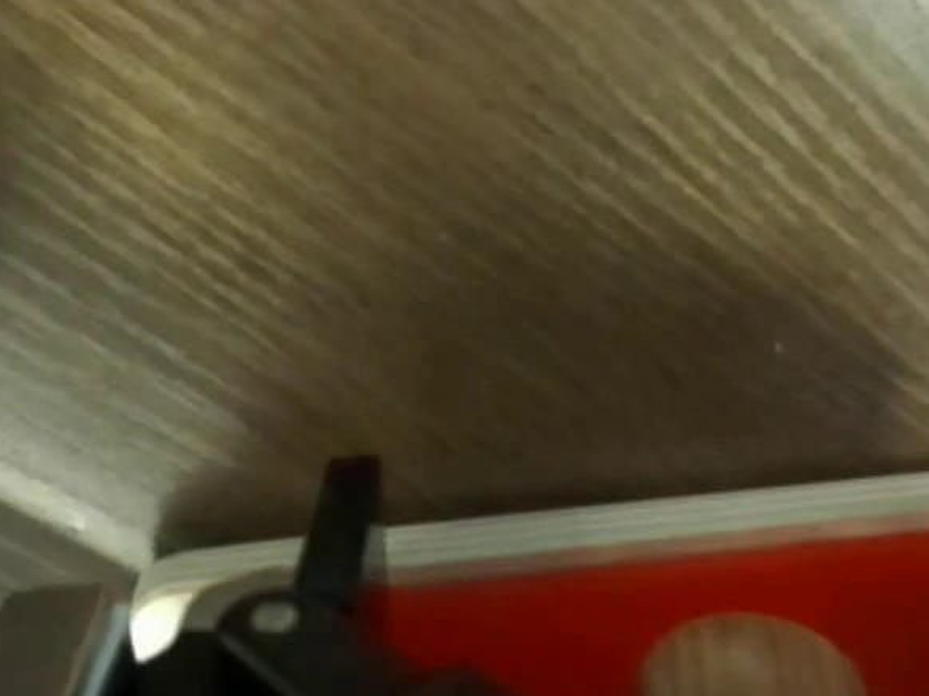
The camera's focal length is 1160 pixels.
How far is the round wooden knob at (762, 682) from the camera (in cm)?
14.4
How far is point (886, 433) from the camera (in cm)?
17.8
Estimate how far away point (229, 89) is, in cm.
14.8
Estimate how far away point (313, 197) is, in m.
0.155
